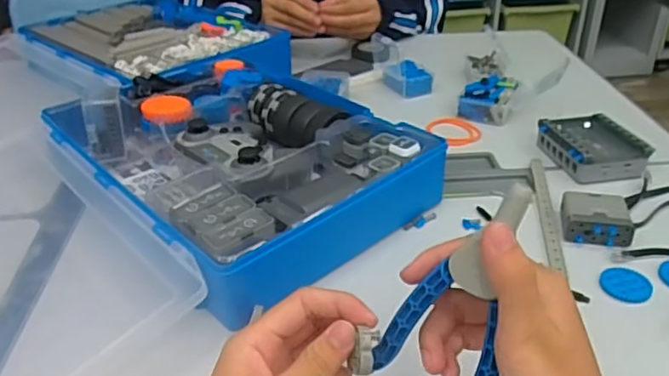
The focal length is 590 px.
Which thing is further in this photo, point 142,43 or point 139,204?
point 142,43

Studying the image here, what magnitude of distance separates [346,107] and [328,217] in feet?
0.601

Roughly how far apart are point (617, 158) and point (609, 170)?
15 millimetres

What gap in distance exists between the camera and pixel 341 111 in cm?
62.6

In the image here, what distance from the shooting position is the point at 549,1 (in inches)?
87.66

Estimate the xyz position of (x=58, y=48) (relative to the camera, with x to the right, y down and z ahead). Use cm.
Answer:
(-38.9, -19.6, 83.8)

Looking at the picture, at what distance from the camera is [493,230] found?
0.930 feet

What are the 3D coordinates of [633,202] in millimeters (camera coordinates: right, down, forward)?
(287, 14, 570)

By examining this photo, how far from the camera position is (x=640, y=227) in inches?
21.48

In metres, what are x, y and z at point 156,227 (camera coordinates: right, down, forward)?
(-0.139, 0.031, 0.464)

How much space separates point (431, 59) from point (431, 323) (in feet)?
2.672

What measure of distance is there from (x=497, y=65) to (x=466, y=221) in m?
0.376

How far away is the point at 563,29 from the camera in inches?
88.44

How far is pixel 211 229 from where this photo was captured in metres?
0.456

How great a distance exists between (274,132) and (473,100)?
257 millimetres

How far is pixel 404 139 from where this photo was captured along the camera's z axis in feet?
1.826

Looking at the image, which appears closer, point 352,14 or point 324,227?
point 324,227

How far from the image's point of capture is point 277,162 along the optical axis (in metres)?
0.575

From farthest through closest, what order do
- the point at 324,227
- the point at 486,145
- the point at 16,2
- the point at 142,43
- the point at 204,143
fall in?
1. the point at 16,2
2. the point at 142,43
3. the point at 486,145
4. the point at 204,143
5. the point at 324,227

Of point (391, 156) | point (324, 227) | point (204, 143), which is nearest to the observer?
point (324, 227)

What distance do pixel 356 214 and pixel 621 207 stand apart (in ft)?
0.816

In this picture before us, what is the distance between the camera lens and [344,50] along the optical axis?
3.275 ft
